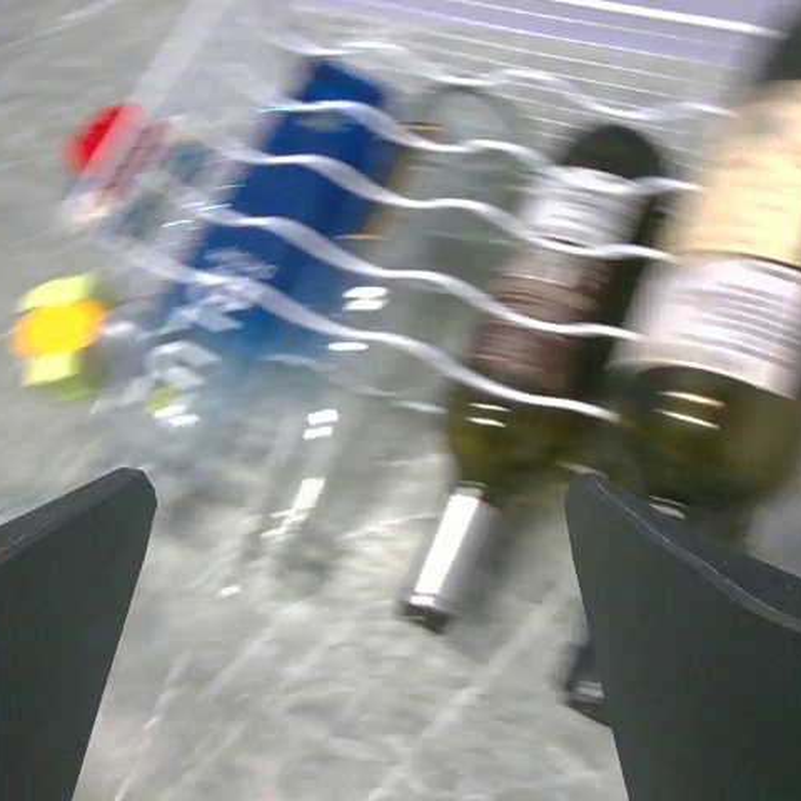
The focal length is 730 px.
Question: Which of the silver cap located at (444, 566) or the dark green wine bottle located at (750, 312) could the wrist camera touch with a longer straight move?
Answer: the silver cap

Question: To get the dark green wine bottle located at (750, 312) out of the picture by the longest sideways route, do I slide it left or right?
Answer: left

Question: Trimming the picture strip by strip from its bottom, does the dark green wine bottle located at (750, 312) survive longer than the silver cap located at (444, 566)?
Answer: yes

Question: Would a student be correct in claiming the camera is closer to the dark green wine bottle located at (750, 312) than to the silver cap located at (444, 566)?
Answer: yes

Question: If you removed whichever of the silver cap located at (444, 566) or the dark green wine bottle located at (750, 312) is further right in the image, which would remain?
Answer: the silver cap

